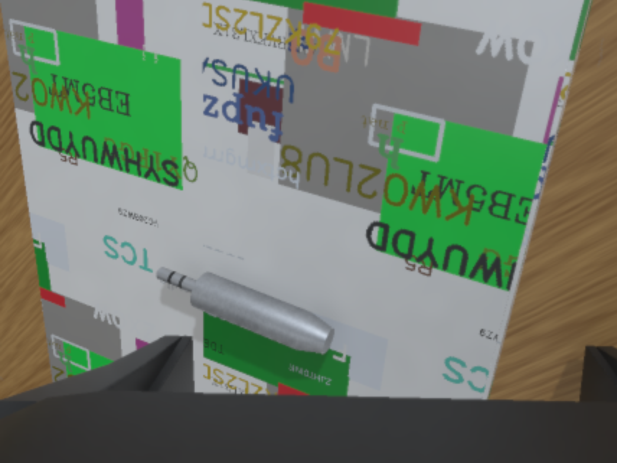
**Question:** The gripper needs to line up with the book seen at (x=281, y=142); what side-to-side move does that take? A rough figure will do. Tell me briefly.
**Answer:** 1 inch to the left.

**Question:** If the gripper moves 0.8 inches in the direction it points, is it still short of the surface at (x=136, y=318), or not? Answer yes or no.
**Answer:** yes

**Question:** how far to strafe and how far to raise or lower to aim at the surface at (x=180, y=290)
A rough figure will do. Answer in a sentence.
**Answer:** Move 2 inches to the left and 0 inches up to align with the surface at (x=180, y=290).

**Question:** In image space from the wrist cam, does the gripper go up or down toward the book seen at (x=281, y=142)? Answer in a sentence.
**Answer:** I'd say up.

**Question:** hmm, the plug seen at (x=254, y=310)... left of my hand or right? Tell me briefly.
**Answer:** Left, that's it.

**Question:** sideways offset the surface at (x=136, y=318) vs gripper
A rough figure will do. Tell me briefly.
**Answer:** 3 inches to the left, approximately.

